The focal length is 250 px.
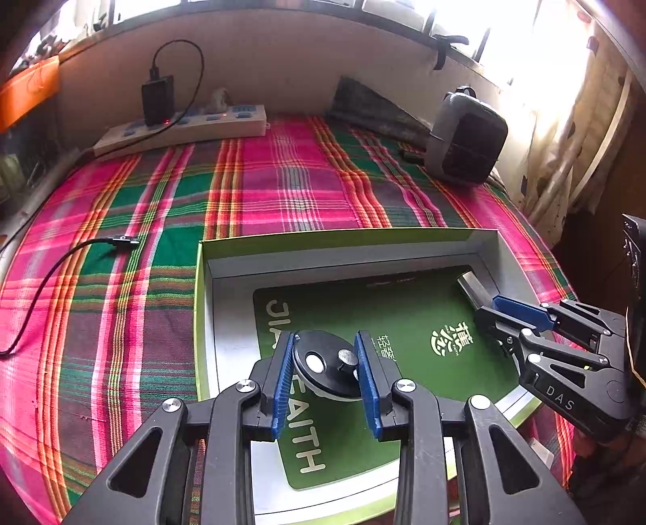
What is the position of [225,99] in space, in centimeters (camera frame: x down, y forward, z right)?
(-25.7, 27.9, -14.2)

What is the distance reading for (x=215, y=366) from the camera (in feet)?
0.38

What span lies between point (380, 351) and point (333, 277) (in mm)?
58

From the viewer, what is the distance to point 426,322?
0.16 meters

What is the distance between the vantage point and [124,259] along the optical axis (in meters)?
0.14

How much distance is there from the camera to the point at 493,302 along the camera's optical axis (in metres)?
0.17

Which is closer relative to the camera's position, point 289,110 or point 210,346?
point 210,346

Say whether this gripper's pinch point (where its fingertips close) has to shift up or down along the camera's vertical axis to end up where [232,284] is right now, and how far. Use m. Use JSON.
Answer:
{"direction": "up", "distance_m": 0.028}

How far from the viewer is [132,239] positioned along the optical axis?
0.497 ft

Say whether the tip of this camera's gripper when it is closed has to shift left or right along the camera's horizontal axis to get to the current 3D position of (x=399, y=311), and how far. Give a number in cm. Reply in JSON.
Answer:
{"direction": "right", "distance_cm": 5.2}

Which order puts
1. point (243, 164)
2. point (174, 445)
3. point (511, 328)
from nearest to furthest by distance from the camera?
point (174, 445), point (511, 328), point (243, 164)

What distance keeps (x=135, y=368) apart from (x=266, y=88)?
0.41 meters

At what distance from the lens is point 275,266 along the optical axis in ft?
0.50

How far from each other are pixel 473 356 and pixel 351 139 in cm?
32.5

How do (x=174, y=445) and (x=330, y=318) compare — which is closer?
(x=174, y=445)

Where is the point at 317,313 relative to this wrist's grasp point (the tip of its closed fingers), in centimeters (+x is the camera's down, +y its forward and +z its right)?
(-1.1, 1.9, -0.3)

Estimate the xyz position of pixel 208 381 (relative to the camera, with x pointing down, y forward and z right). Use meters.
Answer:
(0.048, 0.097, -0.051)

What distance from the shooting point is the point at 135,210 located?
17.4 centimetres

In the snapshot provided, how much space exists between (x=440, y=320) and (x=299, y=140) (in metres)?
0.27

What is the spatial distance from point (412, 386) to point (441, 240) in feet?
0.45

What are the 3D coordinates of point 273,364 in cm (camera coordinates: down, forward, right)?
(3.4, 9.0, -1.9)

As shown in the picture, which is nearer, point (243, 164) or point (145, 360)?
point (145, 360)

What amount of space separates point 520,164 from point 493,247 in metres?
0.44

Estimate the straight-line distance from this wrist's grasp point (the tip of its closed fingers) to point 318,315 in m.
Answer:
0.02

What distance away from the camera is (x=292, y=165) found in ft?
0.81

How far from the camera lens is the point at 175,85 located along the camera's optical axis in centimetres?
25.3

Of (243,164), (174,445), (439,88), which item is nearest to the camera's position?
(174,445)
